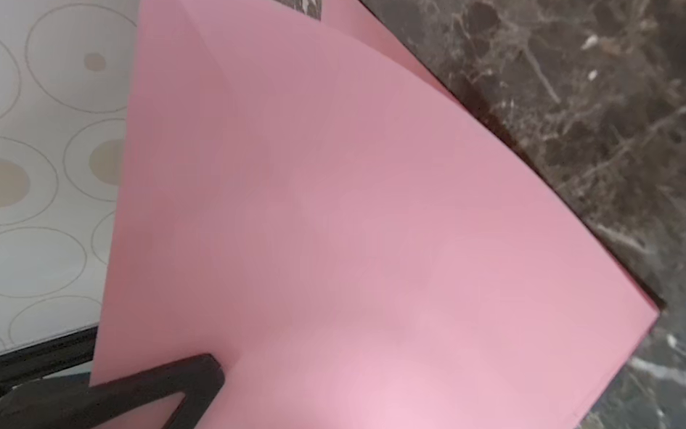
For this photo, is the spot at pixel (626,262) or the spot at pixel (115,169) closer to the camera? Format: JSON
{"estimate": "spot at pixel (626,262)"}

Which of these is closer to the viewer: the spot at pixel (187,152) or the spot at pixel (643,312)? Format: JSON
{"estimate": "spot at pixel (643,312)"}

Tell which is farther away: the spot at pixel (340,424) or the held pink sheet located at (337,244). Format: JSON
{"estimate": "spot at pixel (340,424)"}

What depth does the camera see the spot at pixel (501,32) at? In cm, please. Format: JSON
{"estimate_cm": 12.4}

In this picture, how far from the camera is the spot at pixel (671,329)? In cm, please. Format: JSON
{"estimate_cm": 9.4}

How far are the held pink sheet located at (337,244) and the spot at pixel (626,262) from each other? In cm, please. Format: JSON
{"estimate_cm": 10.8}

